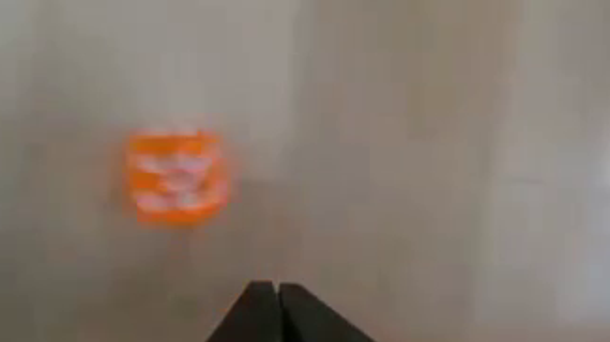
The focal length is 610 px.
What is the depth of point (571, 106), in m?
0.137
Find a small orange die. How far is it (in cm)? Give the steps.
Pixel: (173, 179)
Edges: (124, 177), (229, 177)
Size in the image = 229 - 124 = 105 px
Real size ≈ 1.9 cm
Depth = focal length * real size / size in the image = 610 * 1.9 / 105 = 11.0 cm
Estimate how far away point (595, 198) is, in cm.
14.4
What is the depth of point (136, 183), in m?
0.107
